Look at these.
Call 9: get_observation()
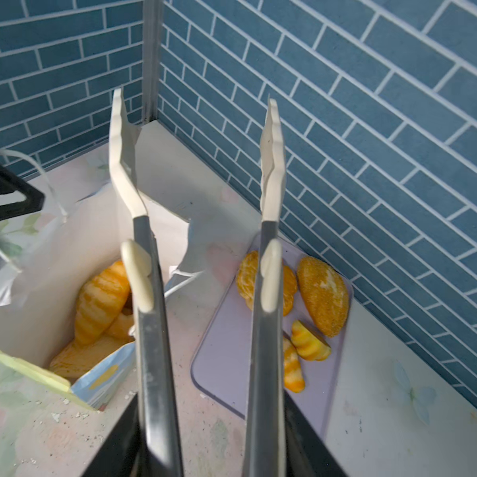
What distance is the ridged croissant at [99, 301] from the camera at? 38.7 cm
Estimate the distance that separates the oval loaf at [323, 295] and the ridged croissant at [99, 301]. 43.2 cm
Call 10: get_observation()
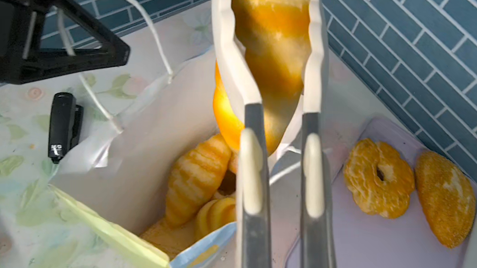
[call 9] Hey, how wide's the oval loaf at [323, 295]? 9.0 cm
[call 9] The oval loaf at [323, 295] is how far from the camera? 56.0 cm
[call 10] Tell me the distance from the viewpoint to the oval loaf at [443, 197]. 54.6 cm
